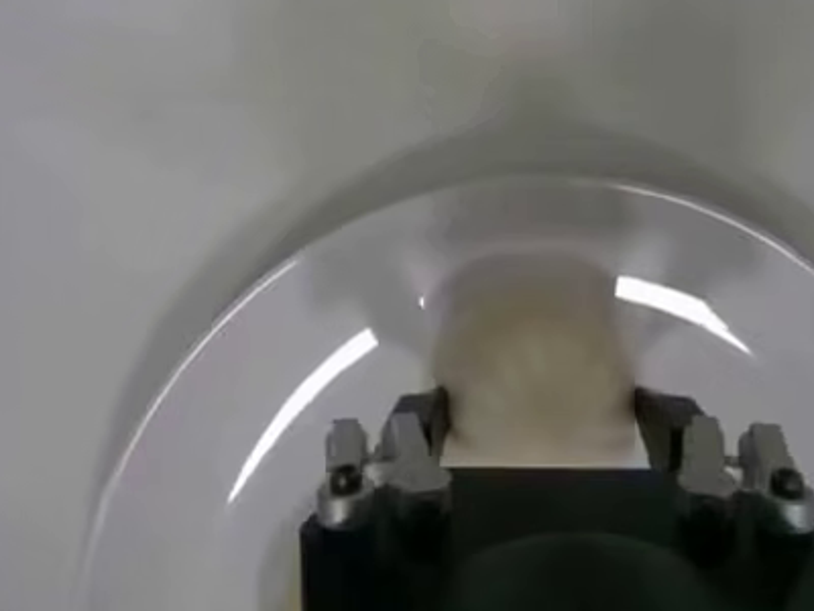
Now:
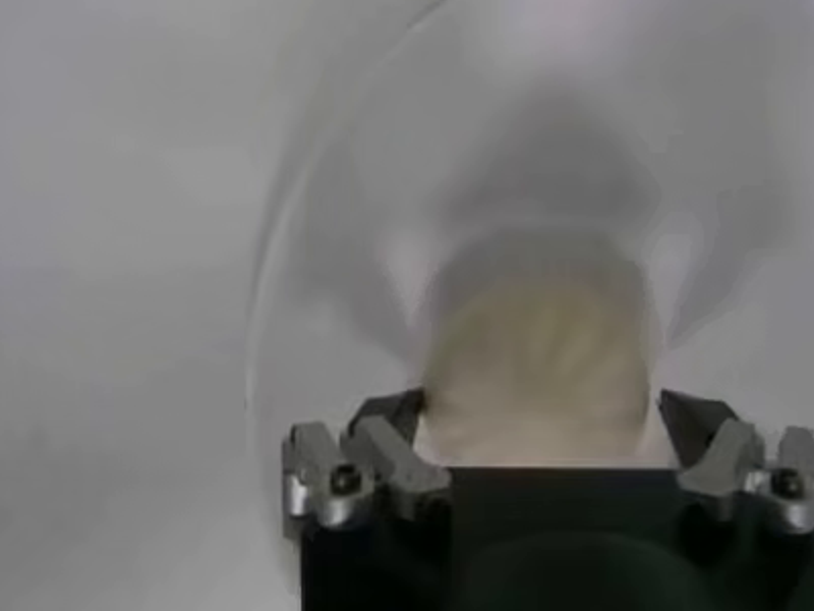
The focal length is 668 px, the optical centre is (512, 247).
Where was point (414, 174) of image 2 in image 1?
[252, 430]
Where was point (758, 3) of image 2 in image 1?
[593, 247]
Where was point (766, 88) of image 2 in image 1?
[610, 321]
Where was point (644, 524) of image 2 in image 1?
on the gripper
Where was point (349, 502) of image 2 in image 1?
on the gripper
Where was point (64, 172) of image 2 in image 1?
out of view
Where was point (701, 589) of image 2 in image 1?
on the gripper
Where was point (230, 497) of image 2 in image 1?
out of view
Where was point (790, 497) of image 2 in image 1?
on the gripper
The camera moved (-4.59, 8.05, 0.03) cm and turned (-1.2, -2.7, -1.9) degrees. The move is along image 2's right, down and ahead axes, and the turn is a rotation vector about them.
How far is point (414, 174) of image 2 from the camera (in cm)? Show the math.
In image 1: (252, 430)
Lens distortion: small
Without the rotation = (252, 430) rotated by (1.2, 2.7, 1.9) degrees = (283, 404)
Parallax in y = 404 − 174 = 230 px
Pixels from centre = 404 − 247 = 157 px
Depth = (focal length × move down − pixels from centre × move ahead) ÷ parallax = (668 × 8.05 − 157 × 0.03) ÷ 230 = (5377.4 − 4.71) ÷ 230 = 5372.69 ÷ 230 = 23.4 cm
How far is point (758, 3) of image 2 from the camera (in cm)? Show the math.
In image 1: (593, 247)
Lens distortion: small
Without the rotation = (593, 247) rotated by (1.2, 2.7, 1.9) degrees = (625, 236)
Parallax in y = 236 − 3 = 233 px
Pixels from centre = 236 − 247 = -11 px
Depth = (focal length × move down − pixels from centre × move ahead) ÷ parallax = (668 × 8.05 − (-11) × 0.03) ÷ 233 = (5377.4 − (-0.33)) ÷ 233 = 5377.73 ÷ 233 = 23.1 cm
